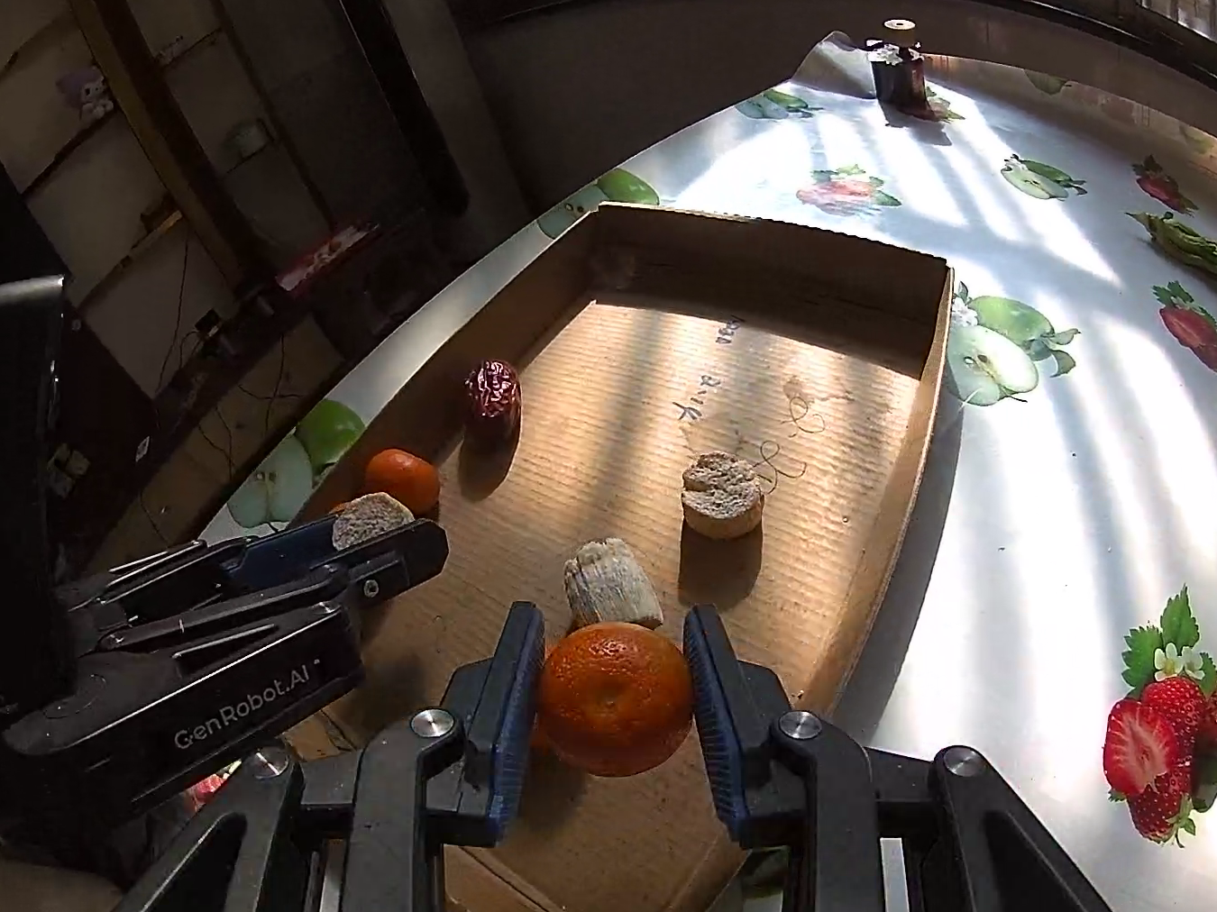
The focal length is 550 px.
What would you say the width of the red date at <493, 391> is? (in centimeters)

I'd put it at 2.4 cm.

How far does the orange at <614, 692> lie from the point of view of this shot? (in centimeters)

Approximately 9.8 cm.

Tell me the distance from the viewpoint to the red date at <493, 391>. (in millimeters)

It's about 238 mm away.

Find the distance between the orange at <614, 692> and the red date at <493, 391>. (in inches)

That's roughly 6.6 in.

